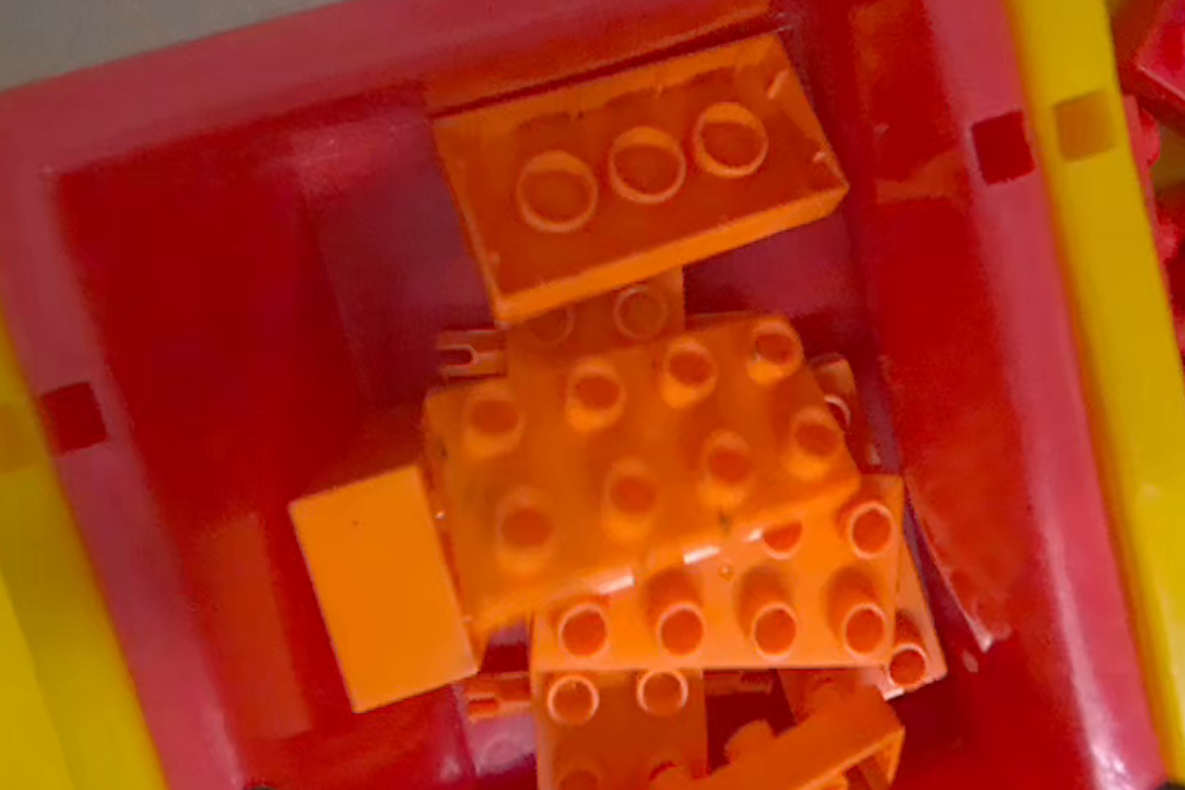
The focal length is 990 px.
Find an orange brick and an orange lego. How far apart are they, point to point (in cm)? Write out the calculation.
Orange brick: pixel (633, 456), depth ≈ 15.6 cm
Orange lego: pixel (622, 173), depth ≈ 16.5 cm
Offset across the image ≈ 4.2 cm
Depth offset = 16.5 − 15.6 = 0.9 cm
Total distance = √(offset across the image² + depth offset²) = √(4.2² + 0.9²) = 4.3 cm
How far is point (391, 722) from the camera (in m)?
0.165
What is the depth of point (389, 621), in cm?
14.7
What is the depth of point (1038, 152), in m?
0.118
